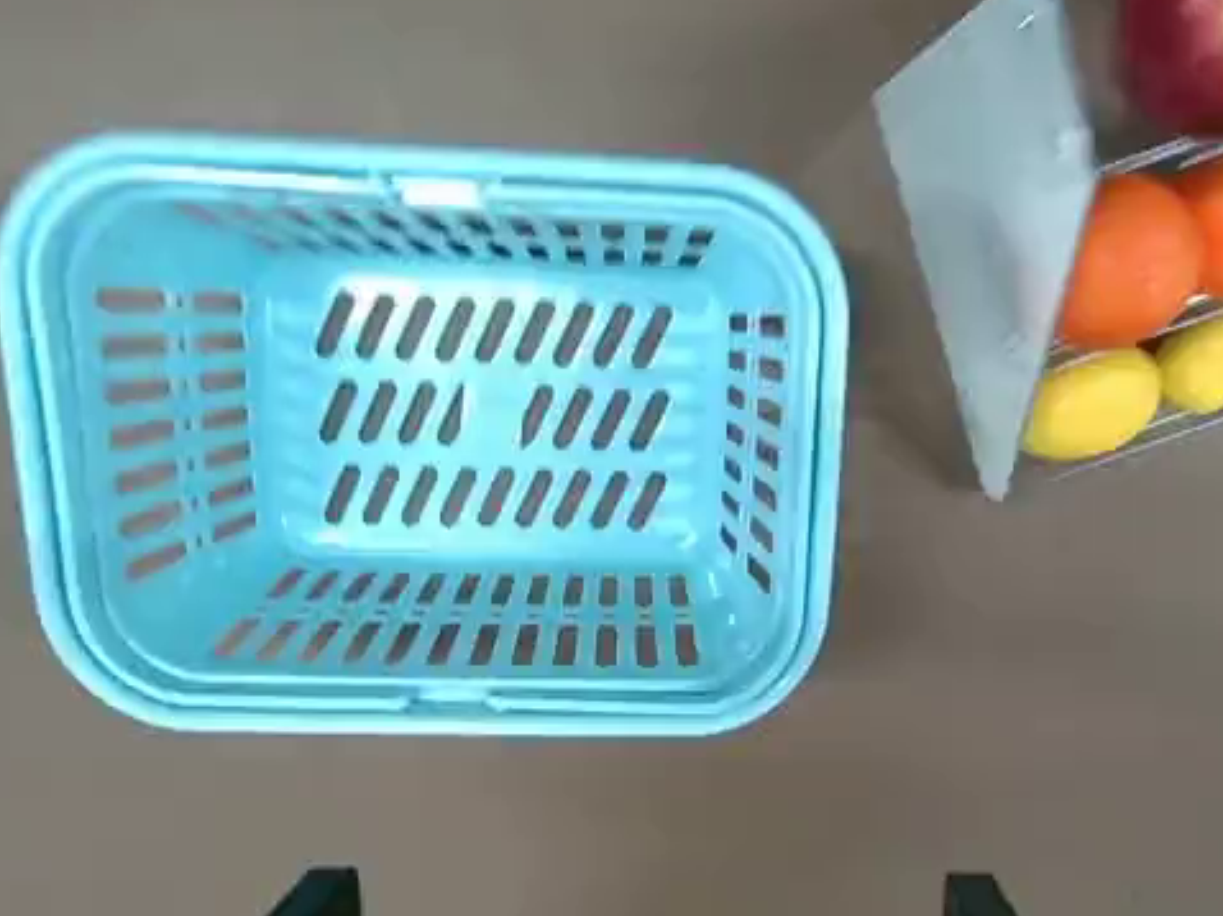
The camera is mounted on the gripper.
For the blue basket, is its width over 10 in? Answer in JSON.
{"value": true}
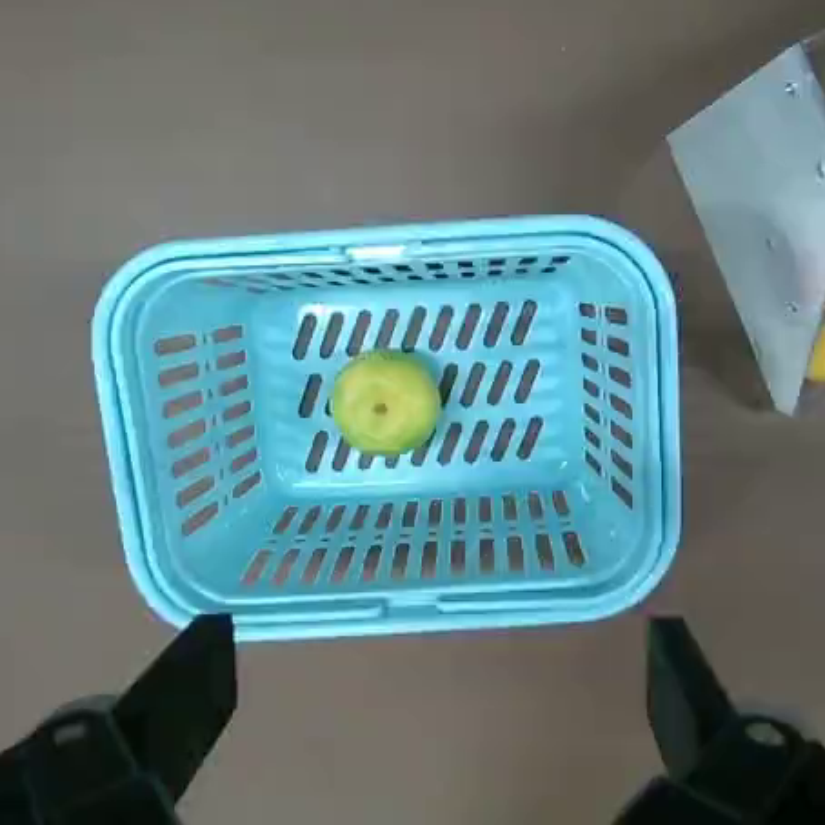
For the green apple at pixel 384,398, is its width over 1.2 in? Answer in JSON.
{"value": true}
